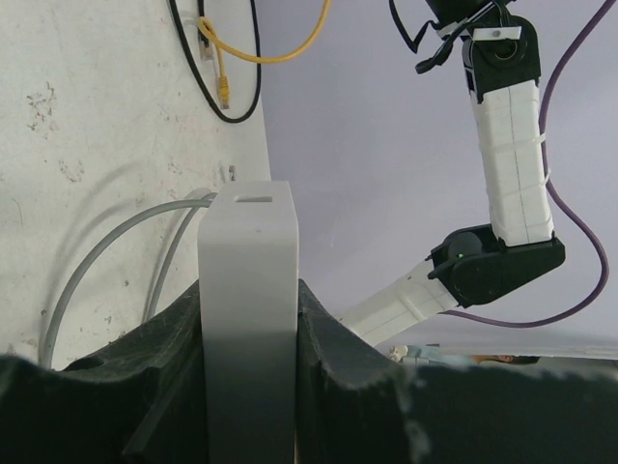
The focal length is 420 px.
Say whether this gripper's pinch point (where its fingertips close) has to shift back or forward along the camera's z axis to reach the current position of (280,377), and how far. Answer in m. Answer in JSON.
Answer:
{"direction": "back", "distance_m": 0.048}

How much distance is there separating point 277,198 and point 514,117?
40.6cm

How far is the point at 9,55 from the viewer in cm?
23.9

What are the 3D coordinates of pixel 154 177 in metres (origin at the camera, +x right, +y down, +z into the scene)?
(-0.154, -0.054, 0.402)

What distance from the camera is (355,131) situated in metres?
0.795

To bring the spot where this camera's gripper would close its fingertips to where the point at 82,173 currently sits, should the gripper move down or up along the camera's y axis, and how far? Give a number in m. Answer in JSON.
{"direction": "up", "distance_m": 0.063}

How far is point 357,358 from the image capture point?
77 mm

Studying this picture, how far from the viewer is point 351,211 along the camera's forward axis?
0.862 metres

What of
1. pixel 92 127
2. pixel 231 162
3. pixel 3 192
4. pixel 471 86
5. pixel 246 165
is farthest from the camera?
pixel 246 165

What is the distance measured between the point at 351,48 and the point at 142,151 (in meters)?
0.486

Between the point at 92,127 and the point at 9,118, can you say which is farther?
the point at 92,127

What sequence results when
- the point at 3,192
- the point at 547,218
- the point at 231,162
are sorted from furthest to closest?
the point at 231,162, the point at 547,218, the point at 3,192

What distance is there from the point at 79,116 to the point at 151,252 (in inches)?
5.73

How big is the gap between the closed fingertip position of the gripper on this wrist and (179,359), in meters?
0.071

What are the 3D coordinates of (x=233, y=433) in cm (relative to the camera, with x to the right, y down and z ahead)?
(-1.9, 5.2, 10.4)

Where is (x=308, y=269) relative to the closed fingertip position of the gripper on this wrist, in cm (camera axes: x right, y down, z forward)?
(1.7, 6.4, 78.5)

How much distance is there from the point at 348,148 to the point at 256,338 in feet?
2.432

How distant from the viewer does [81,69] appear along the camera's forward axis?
0.302 meters

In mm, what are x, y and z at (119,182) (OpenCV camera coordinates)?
(-164, -43, 347)

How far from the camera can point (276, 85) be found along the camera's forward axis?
0.775 m

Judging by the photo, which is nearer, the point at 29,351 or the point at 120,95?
the point at 29,351

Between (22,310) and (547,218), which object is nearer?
(22,310)

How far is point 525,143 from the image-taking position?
17.89 inches

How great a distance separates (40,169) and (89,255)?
0.077 metres

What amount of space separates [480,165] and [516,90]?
38.0cm

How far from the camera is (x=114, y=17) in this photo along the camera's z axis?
0.340 metres

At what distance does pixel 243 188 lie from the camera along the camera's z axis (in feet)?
0.425
